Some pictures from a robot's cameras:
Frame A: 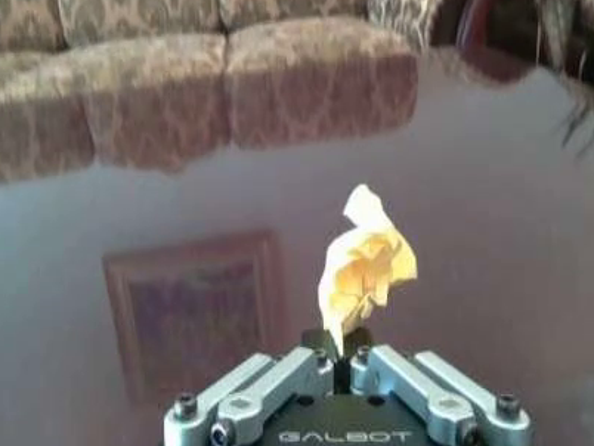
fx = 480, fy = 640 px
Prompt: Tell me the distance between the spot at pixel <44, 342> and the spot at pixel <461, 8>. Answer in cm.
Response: 117 centimetres.

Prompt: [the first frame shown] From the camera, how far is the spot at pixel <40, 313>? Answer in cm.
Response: 33 centimetres.

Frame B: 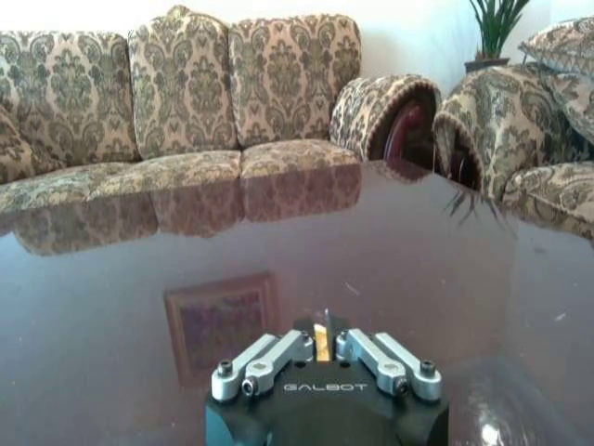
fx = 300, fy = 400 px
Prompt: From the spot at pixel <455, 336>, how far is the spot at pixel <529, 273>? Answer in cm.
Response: 15 centimetres.

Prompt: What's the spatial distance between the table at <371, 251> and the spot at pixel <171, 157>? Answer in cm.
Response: 133 centimetres.

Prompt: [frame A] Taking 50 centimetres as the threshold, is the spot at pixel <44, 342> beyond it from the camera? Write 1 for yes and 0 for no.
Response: 0

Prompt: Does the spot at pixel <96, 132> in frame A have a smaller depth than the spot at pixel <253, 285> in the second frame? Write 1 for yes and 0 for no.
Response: 0

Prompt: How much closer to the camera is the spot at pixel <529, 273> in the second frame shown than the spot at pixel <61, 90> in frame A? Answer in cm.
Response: 74 centimetres.

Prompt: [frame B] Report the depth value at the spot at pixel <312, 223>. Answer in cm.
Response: 55 centimetres.

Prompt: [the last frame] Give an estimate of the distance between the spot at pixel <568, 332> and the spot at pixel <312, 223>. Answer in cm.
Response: 36 centimetres.

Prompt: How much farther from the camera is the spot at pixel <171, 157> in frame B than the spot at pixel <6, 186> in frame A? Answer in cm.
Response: 99 centimetres.

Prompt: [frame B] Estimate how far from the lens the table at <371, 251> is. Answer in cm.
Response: 44 centimetres.

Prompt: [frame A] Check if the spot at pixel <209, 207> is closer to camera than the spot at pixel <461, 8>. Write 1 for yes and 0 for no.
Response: 1

